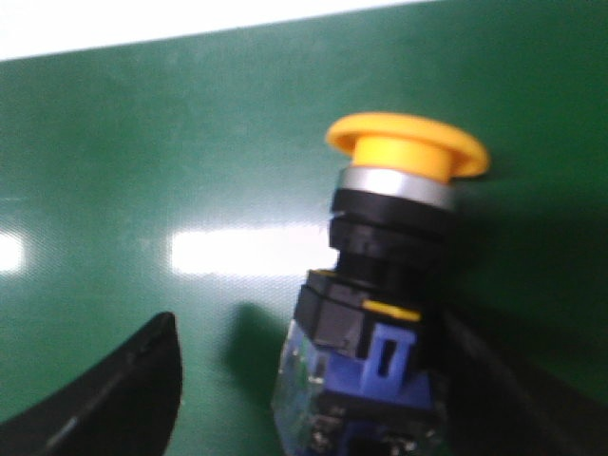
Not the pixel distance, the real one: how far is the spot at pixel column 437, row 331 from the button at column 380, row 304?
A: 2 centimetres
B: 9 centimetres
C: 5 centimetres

A

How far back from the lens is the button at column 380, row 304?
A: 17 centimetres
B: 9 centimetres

B

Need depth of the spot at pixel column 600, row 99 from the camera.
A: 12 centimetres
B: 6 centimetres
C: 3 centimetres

A

